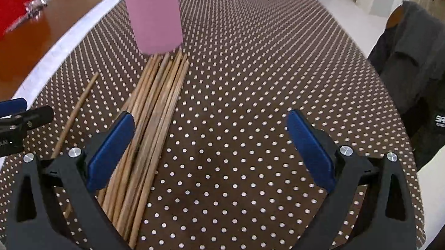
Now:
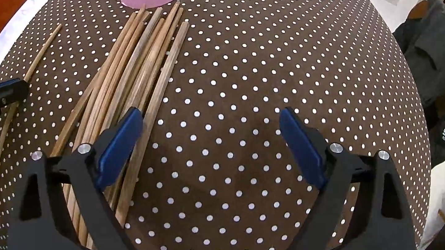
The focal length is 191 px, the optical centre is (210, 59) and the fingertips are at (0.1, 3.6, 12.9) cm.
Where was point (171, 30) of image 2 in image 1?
[180, 70]
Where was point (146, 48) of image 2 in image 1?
[162, 81]
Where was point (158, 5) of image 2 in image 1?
[166, 51]
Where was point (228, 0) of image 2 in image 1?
[217, 45]
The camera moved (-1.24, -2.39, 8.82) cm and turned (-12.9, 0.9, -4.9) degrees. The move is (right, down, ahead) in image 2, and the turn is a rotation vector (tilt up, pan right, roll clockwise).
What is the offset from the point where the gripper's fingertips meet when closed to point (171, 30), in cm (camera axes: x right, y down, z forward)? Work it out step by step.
Match in image 1: (180, 70)
Lens distortion: small
Without the rotation = (180, 70) rotated by (12.9, -0.9, 4.9) degrees = (177, 24)
Disparity in x = 177 − 171 = 6 px, too small to triangulate
Estimated depth ≈ 17.9 cm
Right of the camera = (x − centre x) × depth / focal length = (171 − 210) × 17.9 / 191 = -3.7 cm
Down from the camera = (y − centre y) × depth / focal length = (30 − 59) × 17.9 / 191 = -2.7 cm
From the fingertips = (right, down, depth) − fingertips = (-3.7, -2.7, 17.9) − (0.1, 3.6, 12.9) = (-3.8, -6.3, 5.0) cm
Would closing now pinch that exact spot? no
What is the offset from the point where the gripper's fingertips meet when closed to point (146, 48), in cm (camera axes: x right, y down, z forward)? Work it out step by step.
Match in image 1: (162, 81)
Lens distortion: too large to triangulate
Estimated depth ≈ 16.5 cm
Right of the camera ≈ -5.8 cm
Down from the camera ≈ -1.0 cm
From the fingertips = (right, down, depth) − fingertips = (-5.8, -1.0, 16.5) − (0.1, 3.6, 12.9) = (-5.9, -4.6, 3.6) cm
Would closing now pinch that exact spot? no
